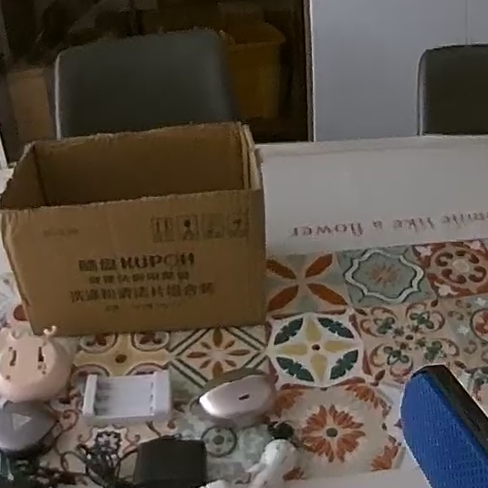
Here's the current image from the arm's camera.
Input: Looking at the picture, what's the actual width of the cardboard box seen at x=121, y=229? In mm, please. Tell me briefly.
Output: Looks like 230 mm.
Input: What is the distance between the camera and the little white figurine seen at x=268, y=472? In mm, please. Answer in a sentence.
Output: Its depth is about 371 mm.
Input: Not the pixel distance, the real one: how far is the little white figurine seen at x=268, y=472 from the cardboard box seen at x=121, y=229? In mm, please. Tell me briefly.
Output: Somewhere around 230 mm.
